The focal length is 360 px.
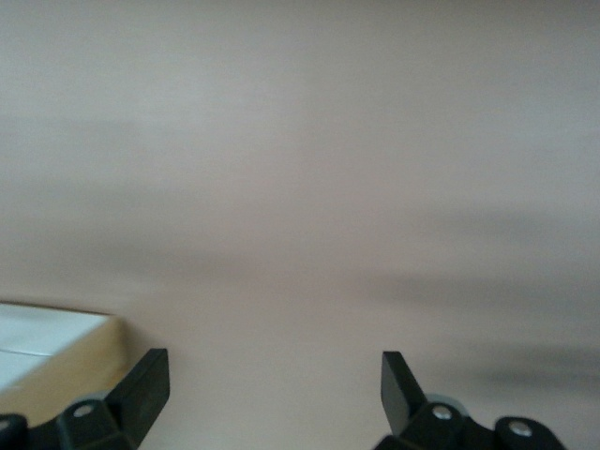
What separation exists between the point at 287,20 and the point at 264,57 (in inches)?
1.83

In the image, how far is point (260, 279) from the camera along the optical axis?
18.52 inches

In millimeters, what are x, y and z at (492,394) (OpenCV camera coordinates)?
(241, 213, 456)

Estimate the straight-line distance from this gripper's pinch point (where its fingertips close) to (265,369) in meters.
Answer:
0.363

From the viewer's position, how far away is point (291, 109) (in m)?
0.420

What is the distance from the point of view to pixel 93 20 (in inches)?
17.01

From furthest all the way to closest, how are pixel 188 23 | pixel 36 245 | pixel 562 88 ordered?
1. pixel 36 245
2. pixel 188 23
3. pixel 562 88

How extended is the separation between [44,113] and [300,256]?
0.381 m

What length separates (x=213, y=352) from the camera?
504mm

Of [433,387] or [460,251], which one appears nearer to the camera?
[460,251]

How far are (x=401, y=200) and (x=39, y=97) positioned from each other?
476 mm

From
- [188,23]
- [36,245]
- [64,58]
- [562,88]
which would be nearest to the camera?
[562,88]

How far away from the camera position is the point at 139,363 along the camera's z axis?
0.135m

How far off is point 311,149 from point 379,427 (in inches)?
15.00

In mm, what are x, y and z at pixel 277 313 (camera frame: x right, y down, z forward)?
(-32, 114, 477)

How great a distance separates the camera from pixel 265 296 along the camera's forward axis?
1.557 ft

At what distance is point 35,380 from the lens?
373 millimetres

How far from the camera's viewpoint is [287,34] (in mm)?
403

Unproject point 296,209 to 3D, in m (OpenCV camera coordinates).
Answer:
(-0.007, -0.021, 0.444)

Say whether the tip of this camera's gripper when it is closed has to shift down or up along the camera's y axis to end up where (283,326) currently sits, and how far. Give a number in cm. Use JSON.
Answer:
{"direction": "down", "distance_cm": 7.3}

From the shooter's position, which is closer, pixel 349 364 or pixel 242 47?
pixel 242 47

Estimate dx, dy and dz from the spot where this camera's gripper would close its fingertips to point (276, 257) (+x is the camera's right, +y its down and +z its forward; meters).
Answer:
(-0.023, -0.021, 0.297)

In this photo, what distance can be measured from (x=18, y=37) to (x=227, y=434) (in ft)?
1.971

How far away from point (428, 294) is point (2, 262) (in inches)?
23.78

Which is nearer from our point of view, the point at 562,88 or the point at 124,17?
the point at 562,88

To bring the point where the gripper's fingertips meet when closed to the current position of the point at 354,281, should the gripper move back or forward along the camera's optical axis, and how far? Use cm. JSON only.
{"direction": "forward", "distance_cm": 28.8}

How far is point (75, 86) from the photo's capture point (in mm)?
453
